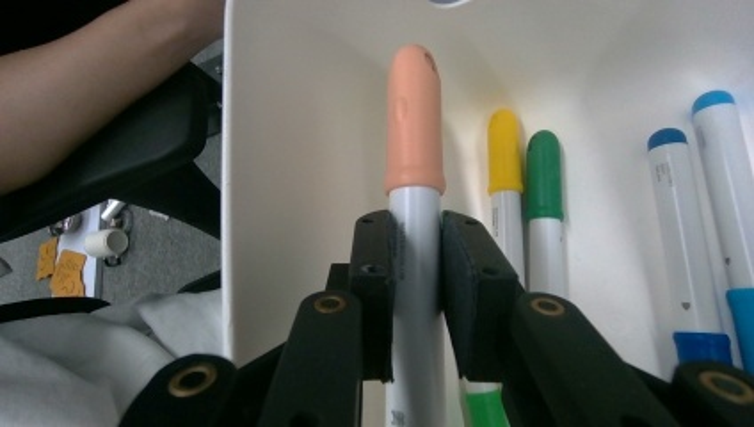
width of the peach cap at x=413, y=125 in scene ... 1.4 centimetres.
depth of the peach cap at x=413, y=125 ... 10.3 centimetres.
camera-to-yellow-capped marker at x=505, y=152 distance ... 19.2 centimetres.
